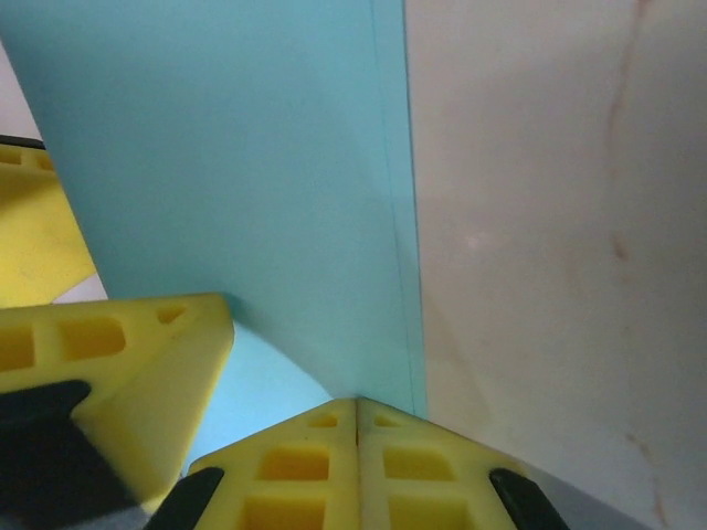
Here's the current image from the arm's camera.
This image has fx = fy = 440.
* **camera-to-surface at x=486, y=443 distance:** 7 centimetres
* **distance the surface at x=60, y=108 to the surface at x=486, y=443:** 12 centimetres
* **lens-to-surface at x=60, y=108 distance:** 10 centimetres
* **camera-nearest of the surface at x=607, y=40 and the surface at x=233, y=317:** The surface at x=607, y=40
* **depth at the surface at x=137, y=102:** 9 centimetres
